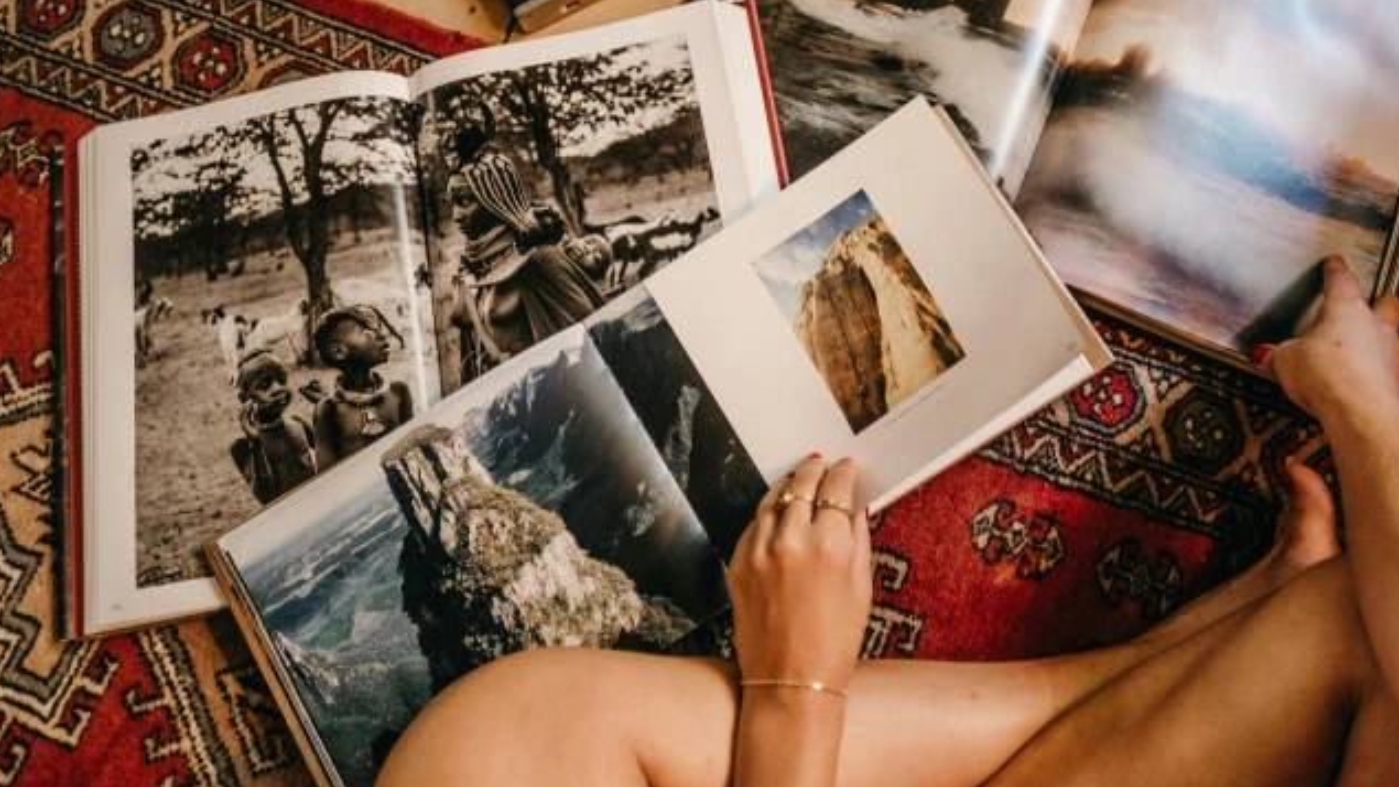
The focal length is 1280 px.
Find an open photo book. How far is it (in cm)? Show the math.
Location: (657, 444)
Edge pixels: (267, 669), (1021, 232)
Apparent size = sqrt((1021 - 267)^2 + (669 - 232)^2) = 871 px
True size ≈ 55.0 cm
Distance from the camera = focal length * true size / apparent size = 1280 * 55.0 / 871 = 80.8 cm
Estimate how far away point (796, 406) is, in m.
0.808
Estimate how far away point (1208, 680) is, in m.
0.700
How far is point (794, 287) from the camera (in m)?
0.818
